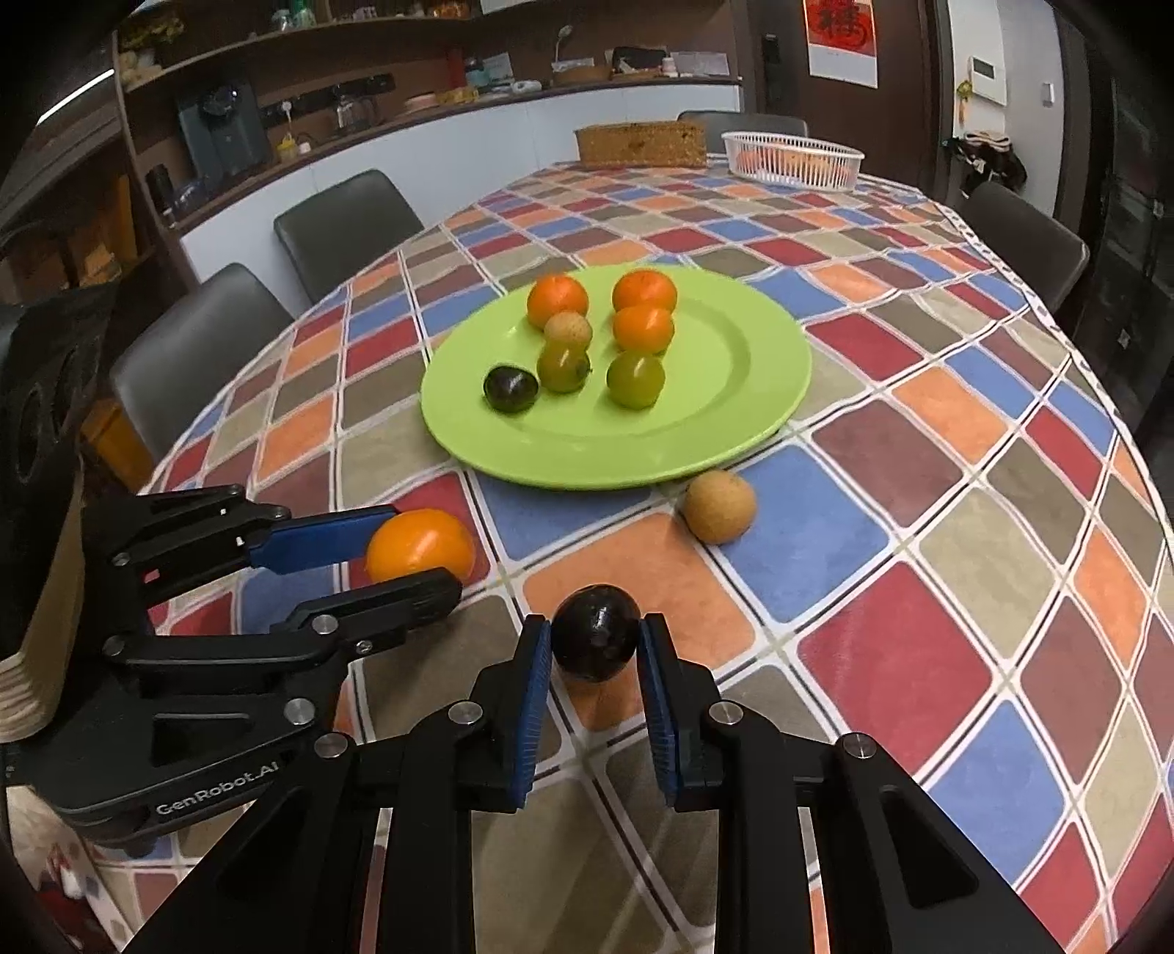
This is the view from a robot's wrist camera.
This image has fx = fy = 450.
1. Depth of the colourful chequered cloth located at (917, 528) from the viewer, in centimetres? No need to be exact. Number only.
16
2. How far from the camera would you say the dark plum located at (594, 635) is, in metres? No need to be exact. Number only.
0.11
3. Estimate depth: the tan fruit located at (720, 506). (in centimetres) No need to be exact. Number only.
15
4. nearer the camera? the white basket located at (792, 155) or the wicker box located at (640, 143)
white basket
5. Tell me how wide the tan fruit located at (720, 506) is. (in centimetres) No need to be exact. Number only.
3
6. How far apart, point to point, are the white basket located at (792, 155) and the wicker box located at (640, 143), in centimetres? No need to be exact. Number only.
30
